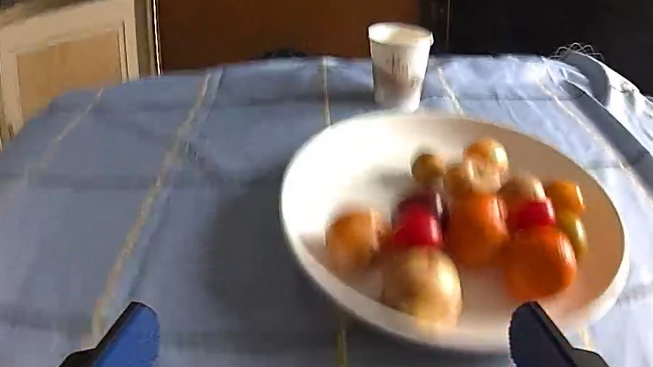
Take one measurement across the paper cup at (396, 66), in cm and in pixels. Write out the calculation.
True size: about 6.2 cm
Opposite edges: (372, 66), (427, 66)
Size in the image = 427 - 372 = 55 px
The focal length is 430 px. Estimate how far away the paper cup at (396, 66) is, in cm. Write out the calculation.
Depth = focal length * true size / size in the image = 430 * 6.2 / 55 = 48.5 cm
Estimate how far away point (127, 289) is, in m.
0.268
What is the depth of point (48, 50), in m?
1.059
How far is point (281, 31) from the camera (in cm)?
121.4
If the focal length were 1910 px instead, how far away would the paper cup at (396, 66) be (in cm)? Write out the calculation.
Depth = focal length * true size / size in the image = 1910 * 6.2 / 55 = 215.3 cm
